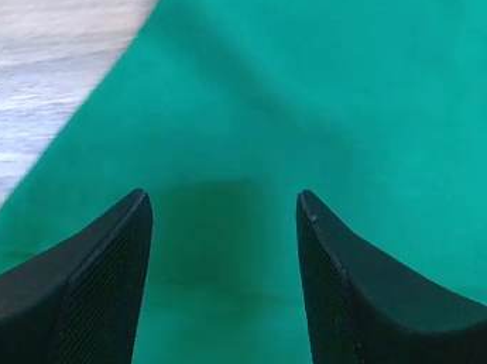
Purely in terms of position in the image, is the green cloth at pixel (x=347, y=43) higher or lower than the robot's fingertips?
Higher
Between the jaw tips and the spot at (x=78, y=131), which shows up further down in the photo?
The jaw tips
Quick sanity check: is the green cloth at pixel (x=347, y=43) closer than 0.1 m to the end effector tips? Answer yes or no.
Yes
